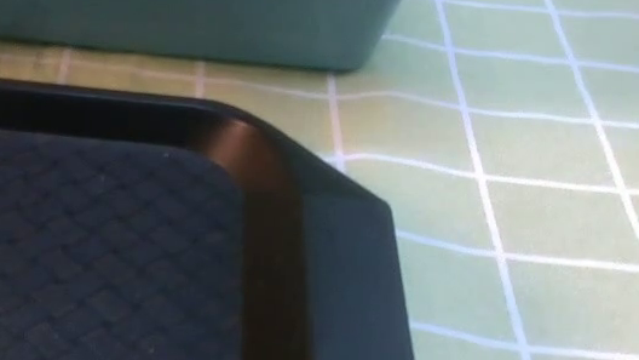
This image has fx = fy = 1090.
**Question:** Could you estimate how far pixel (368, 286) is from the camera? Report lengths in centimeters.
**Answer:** around 26.1 centimeters

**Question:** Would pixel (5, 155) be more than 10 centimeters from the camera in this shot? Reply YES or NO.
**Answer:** YES

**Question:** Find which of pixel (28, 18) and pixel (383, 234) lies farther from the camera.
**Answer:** pixel (28, 18)

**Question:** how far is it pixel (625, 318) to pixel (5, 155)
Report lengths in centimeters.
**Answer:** around 17.7 centimeters

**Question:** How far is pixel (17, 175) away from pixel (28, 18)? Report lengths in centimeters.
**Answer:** around 7.1 centimeters

